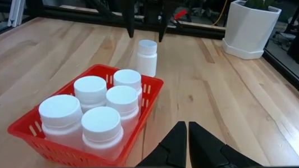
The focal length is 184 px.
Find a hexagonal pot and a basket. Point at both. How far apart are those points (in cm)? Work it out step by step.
Hexagonal pot: at (250, 25), depth ≈ 49.1 cm
Basket: at (44, 141), depth ≈ 16.9 cm
Offset across the image ≈ 40.6 cm
Depth offset = 49.1 − 16.9 = 32.2 cm
Distance = √(offset across the image² + depth offset²) = √(40.6² + 32.2²) = 51.8 cm
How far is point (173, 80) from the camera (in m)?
0.394
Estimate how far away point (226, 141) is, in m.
0.276
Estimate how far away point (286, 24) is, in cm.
369.4
